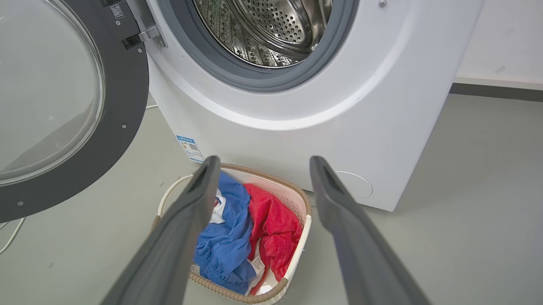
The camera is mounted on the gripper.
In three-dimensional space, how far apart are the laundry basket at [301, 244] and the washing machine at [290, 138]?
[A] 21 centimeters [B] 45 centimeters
A
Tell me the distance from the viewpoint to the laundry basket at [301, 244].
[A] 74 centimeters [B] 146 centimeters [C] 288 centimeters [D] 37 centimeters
D
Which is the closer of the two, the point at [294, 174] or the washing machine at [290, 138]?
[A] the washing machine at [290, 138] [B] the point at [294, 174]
A
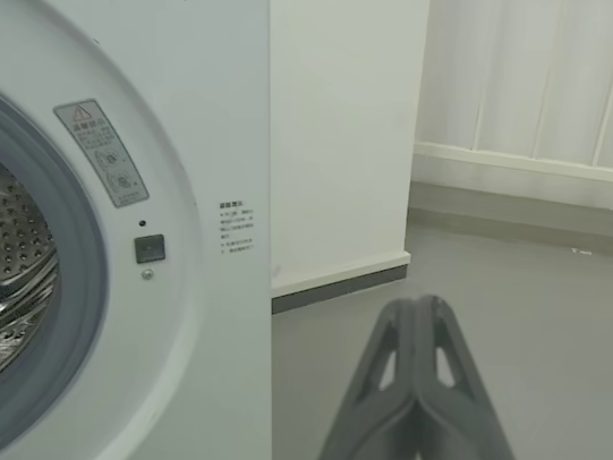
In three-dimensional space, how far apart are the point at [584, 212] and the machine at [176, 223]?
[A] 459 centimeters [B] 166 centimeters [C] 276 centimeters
B
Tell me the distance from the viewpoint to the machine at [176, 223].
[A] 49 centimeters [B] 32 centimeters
A
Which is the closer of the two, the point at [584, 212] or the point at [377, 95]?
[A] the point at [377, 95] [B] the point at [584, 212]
A
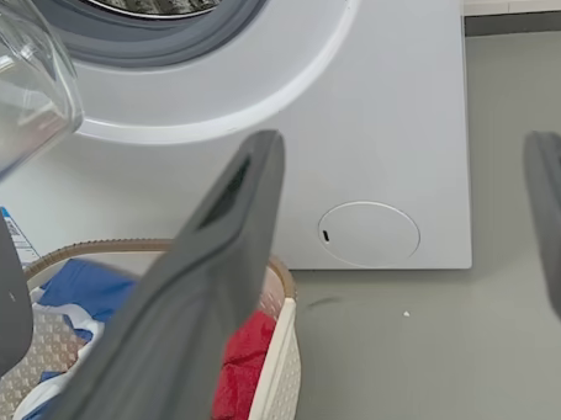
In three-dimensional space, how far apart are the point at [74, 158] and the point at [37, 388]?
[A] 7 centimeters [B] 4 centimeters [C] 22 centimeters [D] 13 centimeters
C
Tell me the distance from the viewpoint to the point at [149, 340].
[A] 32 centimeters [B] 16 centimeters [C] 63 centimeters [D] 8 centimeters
D
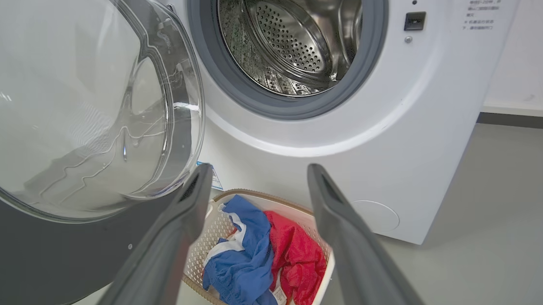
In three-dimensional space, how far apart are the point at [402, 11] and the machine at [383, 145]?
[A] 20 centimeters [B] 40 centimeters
A
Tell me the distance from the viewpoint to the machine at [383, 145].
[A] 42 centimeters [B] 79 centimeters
A
